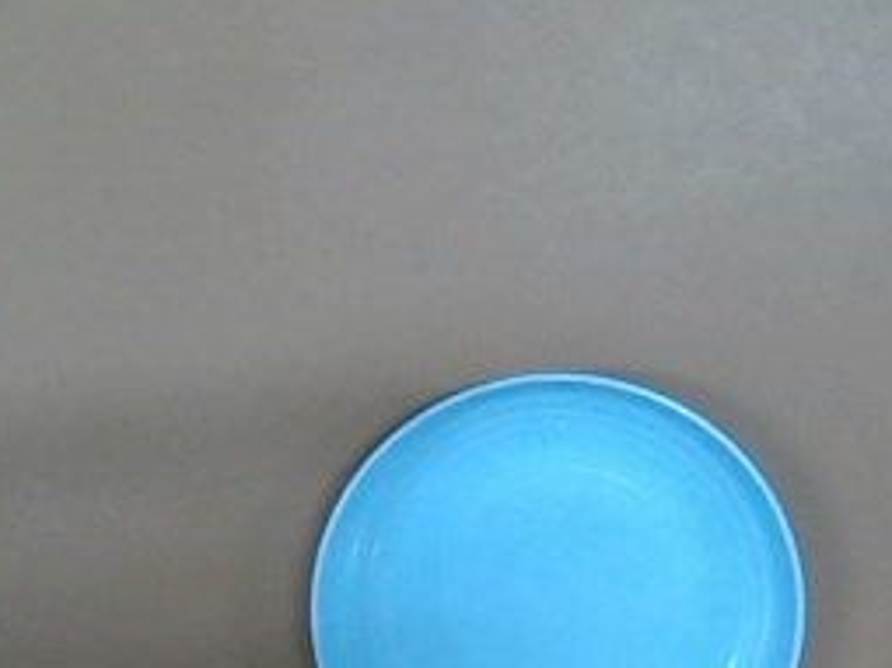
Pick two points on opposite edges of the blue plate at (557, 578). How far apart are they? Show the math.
Real size ≈ 19.8 cm
Opposite edges: (313, 610), (802, 610)
Size in pixels = 802 - 313 = 489 px
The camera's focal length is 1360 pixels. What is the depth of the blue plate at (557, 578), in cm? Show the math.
Distance = focal length * real size / size in pixels = 1360 * 19.8 / 489 = 55.1 cm
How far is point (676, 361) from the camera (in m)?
0.547
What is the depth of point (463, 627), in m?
0.566
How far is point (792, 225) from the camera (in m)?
0.535
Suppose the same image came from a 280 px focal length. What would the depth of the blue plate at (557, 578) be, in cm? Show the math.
Distance = focal length * real size / size in pixels = 280 * 19.8 / 489 = 11.3 cm
